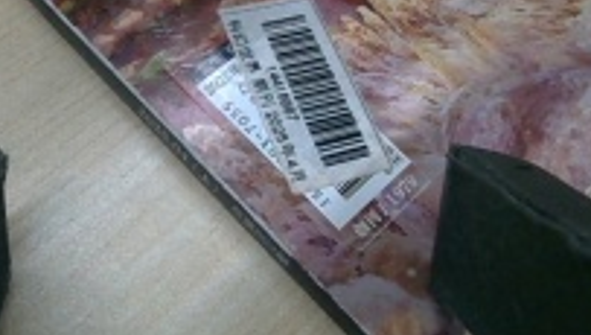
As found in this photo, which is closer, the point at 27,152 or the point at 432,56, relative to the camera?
the point at 27,152

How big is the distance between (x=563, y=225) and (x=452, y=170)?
0.062ft

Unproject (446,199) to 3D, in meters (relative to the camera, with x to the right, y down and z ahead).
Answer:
(0.020, 0.004, 0.093)

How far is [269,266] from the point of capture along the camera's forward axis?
0.11m

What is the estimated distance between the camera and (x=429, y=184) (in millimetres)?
117

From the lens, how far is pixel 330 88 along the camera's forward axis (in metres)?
0.12

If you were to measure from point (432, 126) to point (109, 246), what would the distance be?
0.06m

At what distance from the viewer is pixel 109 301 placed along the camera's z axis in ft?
0.33

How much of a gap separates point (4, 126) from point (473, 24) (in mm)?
95

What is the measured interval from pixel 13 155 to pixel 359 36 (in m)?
0.07

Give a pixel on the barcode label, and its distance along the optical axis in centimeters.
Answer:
(304, 106), 11.7 centimeters

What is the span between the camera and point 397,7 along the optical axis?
0.13 metres

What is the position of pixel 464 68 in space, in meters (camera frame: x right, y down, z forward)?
(0.032, -0.019, 0.130)

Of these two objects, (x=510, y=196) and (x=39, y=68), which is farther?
(x=39, y=68)

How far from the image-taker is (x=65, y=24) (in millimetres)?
113

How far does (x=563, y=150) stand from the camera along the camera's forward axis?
0.13 meters

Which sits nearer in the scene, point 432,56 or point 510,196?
point 510,196

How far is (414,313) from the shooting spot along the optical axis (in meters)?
0.11
